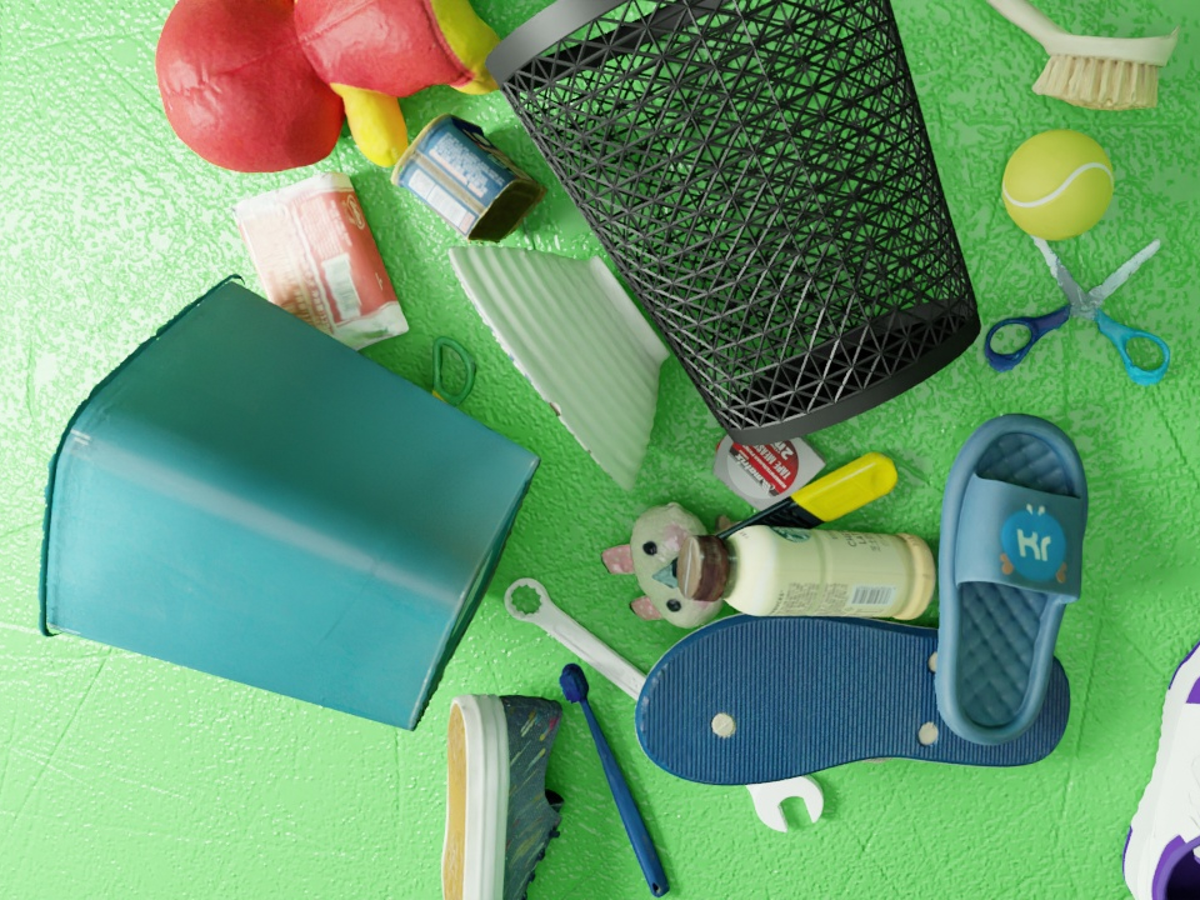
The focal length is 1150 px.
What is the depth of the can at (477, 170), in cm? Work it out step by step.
Edges: (415, 138), (521, 219)
Physical size across the line of sight: about 8.2 cm
Size in the image = sqrt((521 - 415)^2 + (219 - 138)^2) = 133 px
Depth = focal length * physical size / size in the image = 1150 * 8.2 / 133 = 70.9 cm
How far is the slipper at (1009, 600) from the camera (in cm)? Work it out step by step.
Edges: (1021, 414), (996, 744)
Physical size across the line of sight: about 21.0 cm
Size in the image = sqrt((1021 - 996)^2 + (744 - 414)^2) = 331 px
Depth = focal length * physical size / size in the image = 1150 * 21.0 / 331 = 73.0 cm
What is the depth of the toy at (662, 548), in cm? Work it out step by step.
Edges: (638, 516), (705, 624)
Physical size across the line of sight: about 8.5 cm
Size in the image = sqrt((705 - 638)^2 + (624 - 516)^2) = 127 px
Depth = focal length * physical size / size in the image = 1150 * 8.5 / 127 = 77.0 cm
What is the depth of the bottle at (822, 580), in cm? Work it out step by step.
Edges: (677, 569), (936, 577)
Physical size across the line of sight: about 16.3 cm
Size in the image = sqrt((936 - 677)^2 + (577 - 569)^2) = 259 px
Depth = focal length * physical size / size in the image = 1150 * 16.3 / 259 = 72.4 cm
